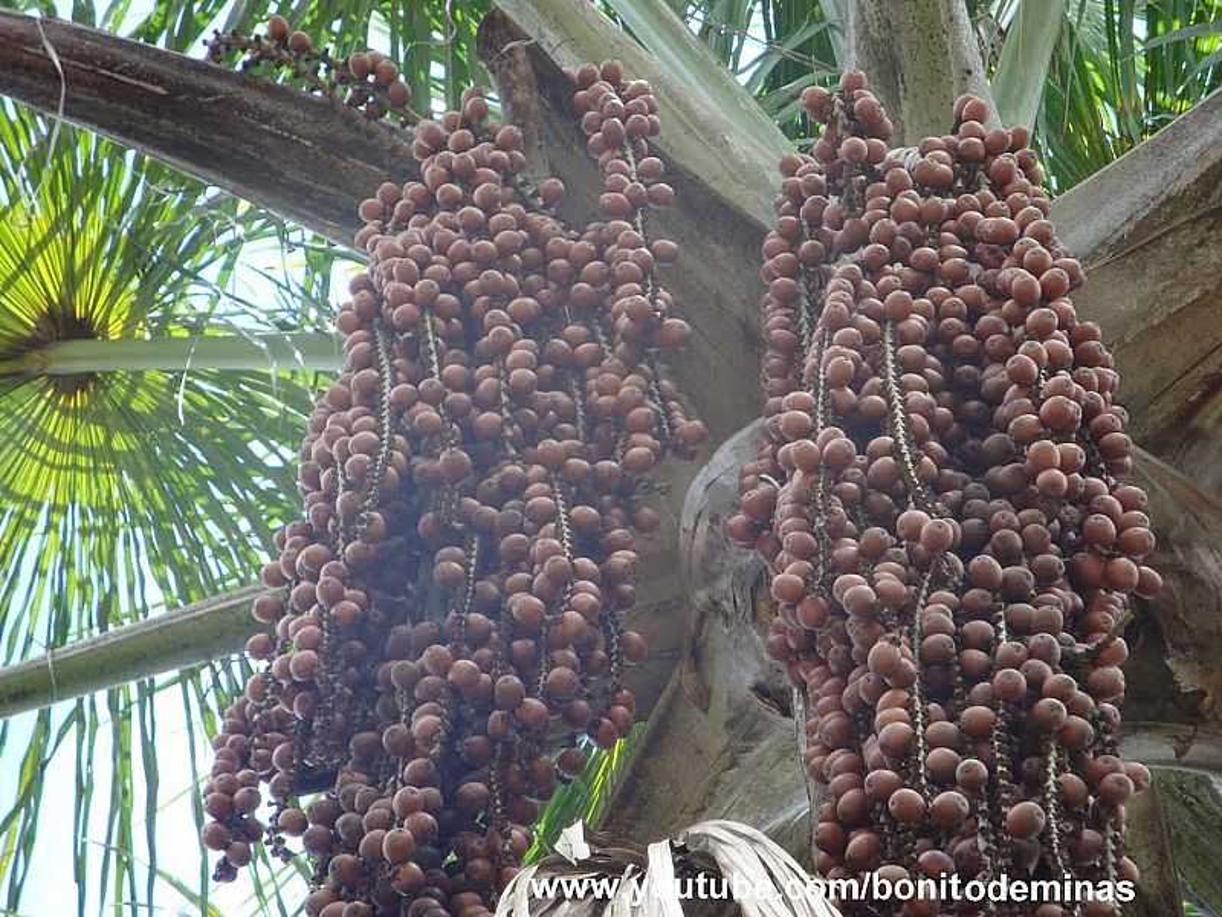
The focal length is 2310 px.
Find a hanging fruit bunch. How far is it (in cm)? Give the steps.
Pixel: (318, 69)
Endpoints: (213, 35), (410, 100)
Apparent span = sqrt((410 - 213)^2 + (100 - 35)^2) = 207 px
Real span: about 31.0 cm
Distance from the camera = focal length * real span / apparent span = 2310 * 31.0 / 207 = 345.9 cm
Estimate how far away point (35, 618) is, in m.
4.474
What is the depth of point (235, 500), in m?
4.438
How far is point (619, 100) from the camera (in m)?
3.397
